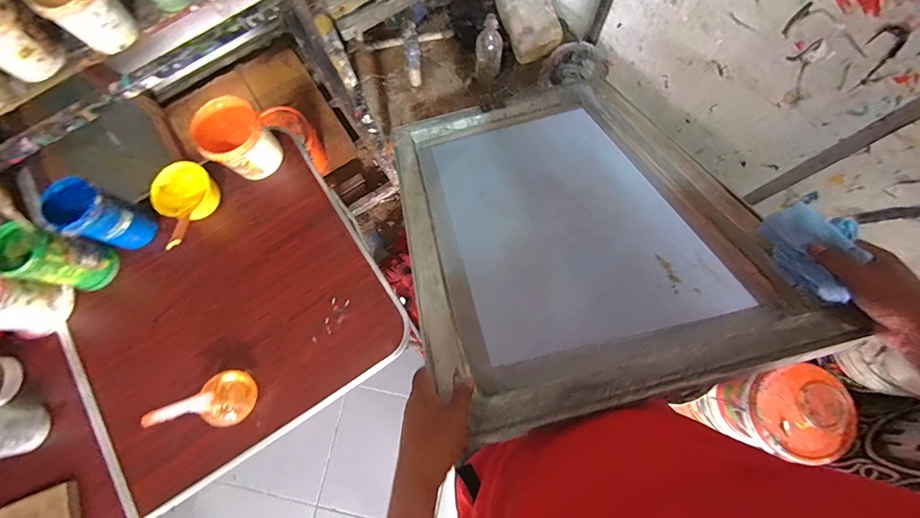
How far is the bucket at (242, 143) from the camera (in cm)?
77.8
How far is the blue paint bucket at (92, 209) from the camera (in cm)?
73.8
